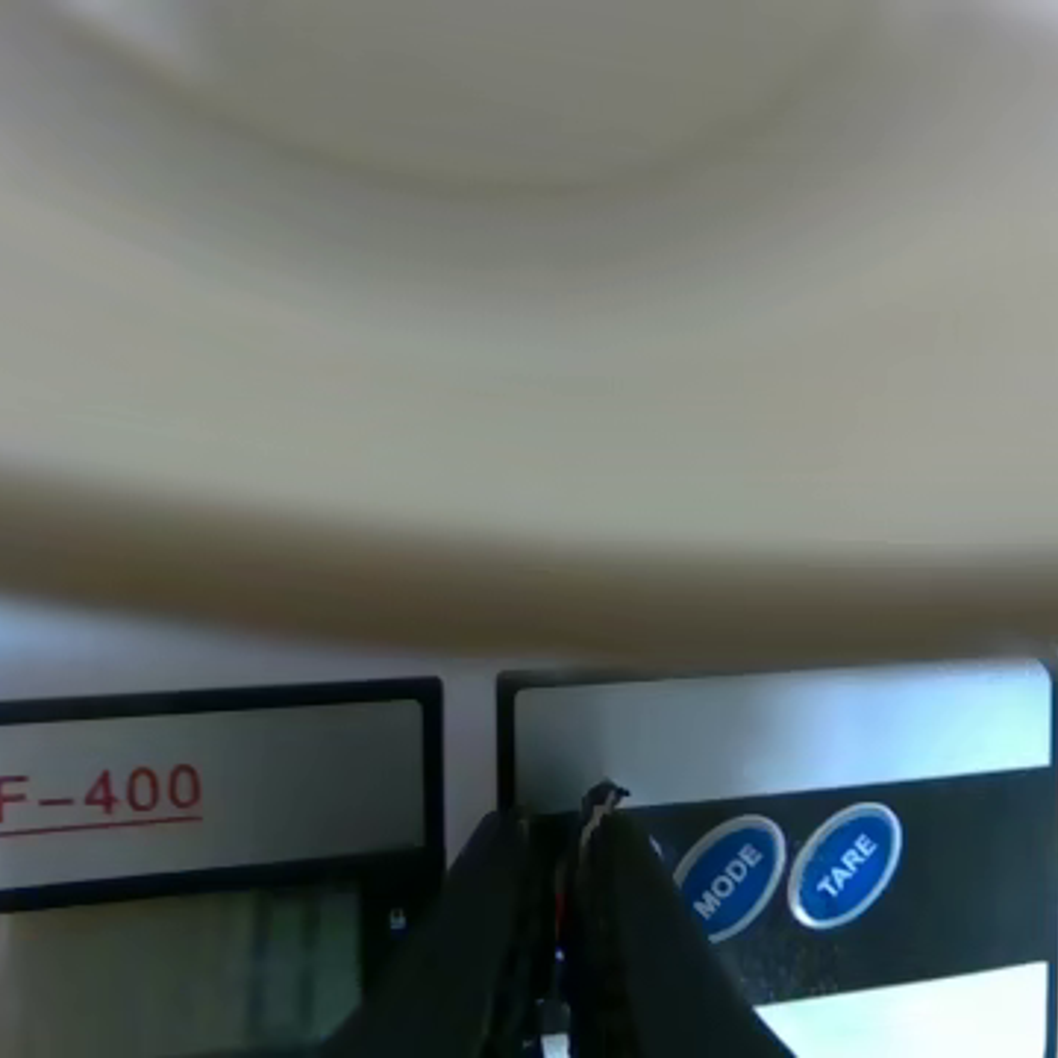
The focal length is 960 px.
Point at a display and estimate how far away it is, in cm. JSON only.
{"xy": [27, 941], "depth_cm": 8.6}
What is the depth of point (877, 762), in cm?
10.7
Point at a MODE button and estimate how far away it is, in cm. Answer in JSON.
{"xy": [727, 871], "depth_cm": 10.3}
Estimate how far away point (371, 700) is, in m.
0.093
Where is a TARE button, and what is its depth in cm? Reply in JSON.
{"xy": [850, 862], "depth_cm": 10.6}
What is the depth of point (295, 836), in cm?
9.1
